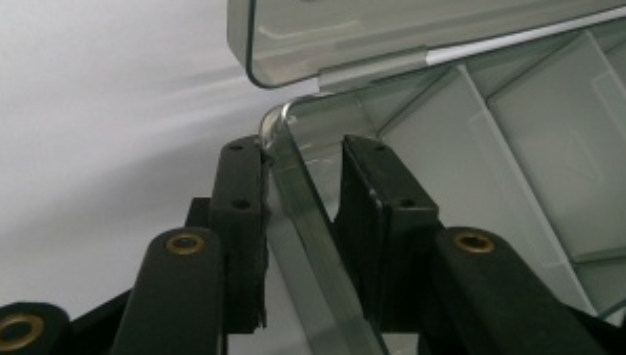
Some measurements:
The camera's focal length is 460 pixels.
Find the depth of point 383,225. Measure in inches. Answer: 3.0
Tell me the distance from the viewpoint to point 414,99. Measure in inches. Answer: 4.9
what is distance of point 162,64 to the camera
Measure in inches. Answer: 5.1
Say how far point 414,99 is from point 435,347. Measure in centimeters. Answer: 7.0
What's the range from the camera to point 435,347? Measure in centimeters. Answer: 7.4
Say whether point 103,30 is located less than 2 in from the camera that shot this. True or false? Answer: false
